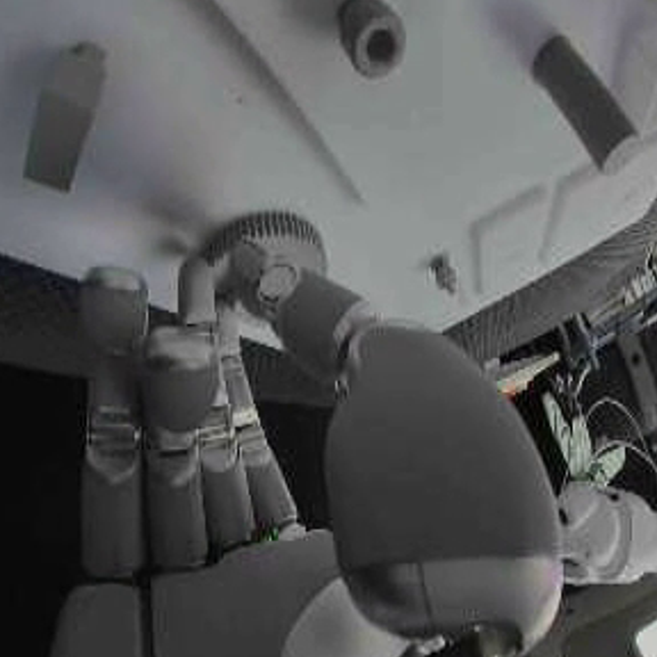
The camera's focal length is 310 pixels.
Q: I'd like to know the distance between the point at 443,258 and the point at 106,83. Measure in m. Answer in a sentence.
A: The actual distance between the point at 443,258 and the point at 106,83 is close to 0.191m.
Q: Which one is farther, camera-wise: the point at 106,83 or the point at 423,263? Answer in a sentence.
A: Out of the point at 106,83 and the point at 423,263, the one further from the camera is the point at 423,263.
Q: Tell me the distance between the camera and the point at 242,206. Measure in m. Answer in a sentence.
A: From where the picture was taken, the point at 242,206 is about 0.116m away.
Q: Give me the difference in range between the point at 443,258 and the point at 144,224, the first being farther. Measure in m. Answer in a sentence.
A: Taking the point at 144,224 as the reference, the point at 443,258 is farther away by 0.090m.
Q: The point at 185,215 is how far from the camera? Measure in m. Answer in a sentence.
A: The distance between the lens and the point at 185,215 is 0.110m.
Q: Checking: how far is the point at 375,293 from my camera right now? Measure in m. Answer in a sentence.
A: The camera sees the point at 375,293 at a depth of 0.211m.
